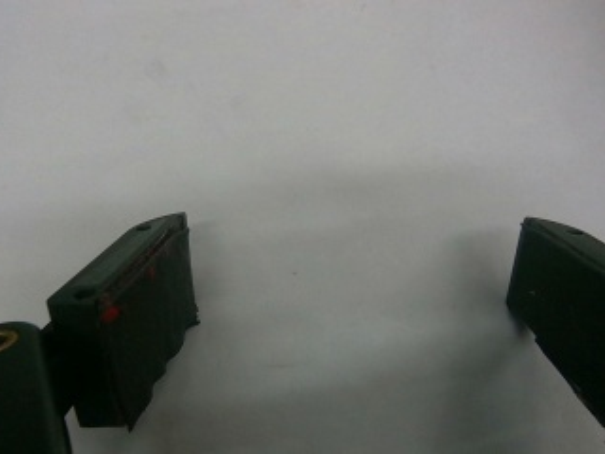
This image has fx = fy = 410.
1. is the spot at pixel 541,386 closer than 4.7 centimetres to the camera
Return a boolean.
false
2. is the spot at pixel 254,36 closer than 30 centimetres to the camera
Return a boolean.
true
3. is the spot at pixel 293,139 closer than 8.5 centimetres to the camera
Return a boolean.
false
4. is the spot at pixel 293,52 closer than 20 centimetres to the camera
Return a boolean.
true
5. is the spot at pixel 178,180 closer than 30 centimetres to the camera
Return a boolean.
true
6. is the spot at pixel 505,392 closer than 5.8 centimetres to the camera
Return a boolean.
false
